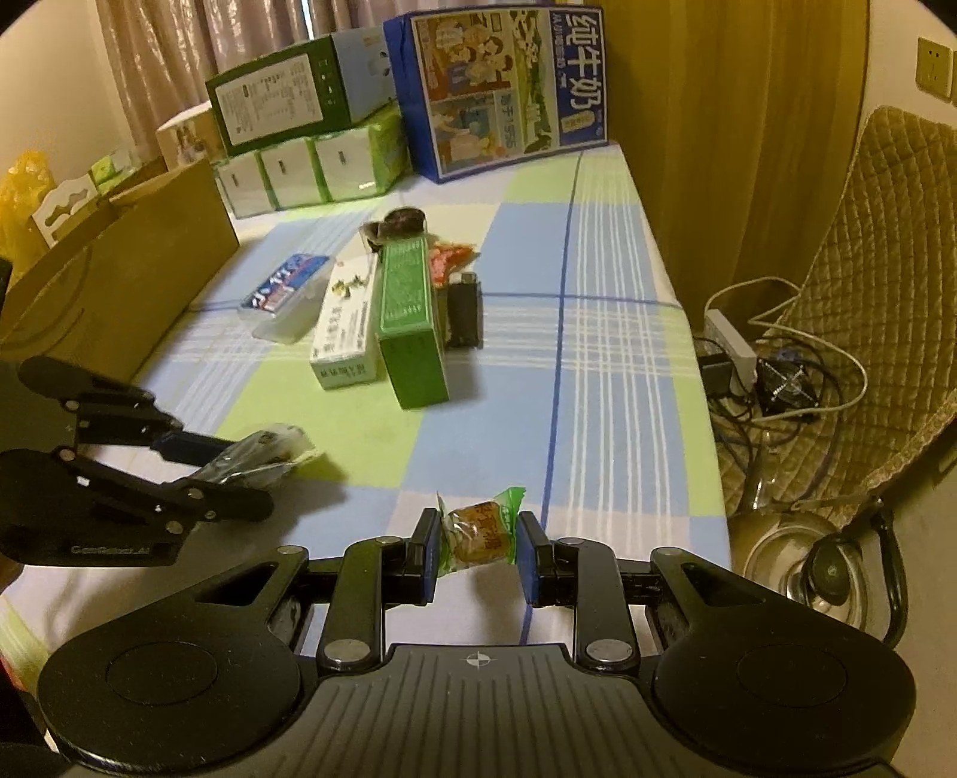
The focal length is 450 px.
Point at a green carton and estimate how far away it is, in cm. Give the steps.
Position in the image: (410, 347)
Edges: (378, 327), (437, 319)
Apparent span = sqrt((437 - 378)^2 + (327 - 319)^2) = 60 px
Actual span: about 3.3 cm
Depth = focal length * actual span / apparent span = 450 * 3.3 / 60 = 24.8 cm
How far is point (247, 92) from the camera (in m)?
0.411
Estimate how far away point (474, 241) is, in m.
0.407
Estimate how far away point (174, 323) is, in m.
0.401
